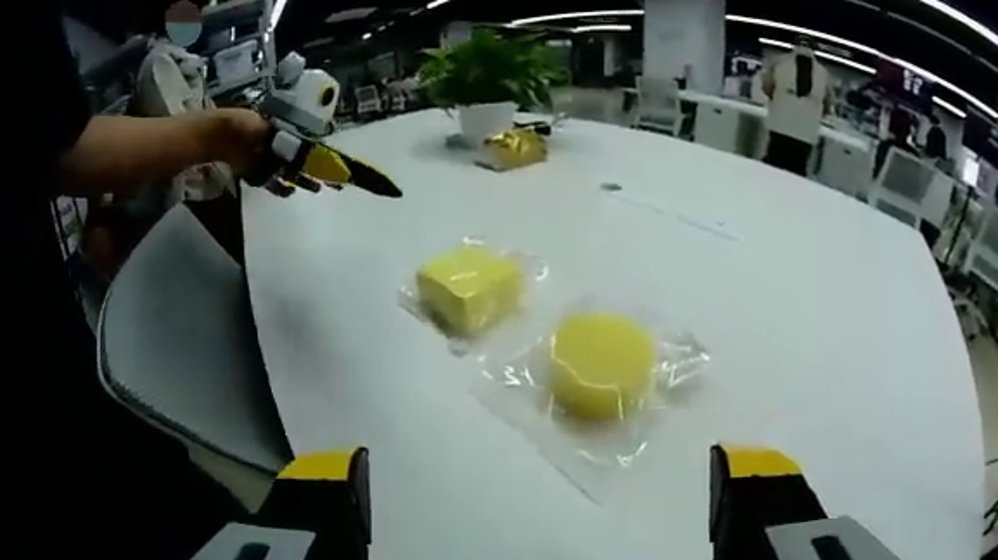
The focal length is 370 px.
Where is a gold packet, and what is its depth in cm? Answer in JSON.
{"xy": [516, 147], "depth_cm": 72.7}
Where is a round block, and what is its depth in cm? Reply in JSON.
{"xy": [601, 363], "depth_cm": 24.8}
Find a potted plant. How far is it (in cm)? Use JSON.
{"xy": [488, 70], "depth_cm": 75.1}
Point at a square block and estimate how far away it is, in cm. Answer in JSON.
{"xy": [466, 282], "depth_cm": 32.6}
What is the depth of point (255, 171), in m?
0.284
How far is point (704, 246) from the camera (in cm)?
45.8
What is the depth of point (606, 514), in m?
0.191
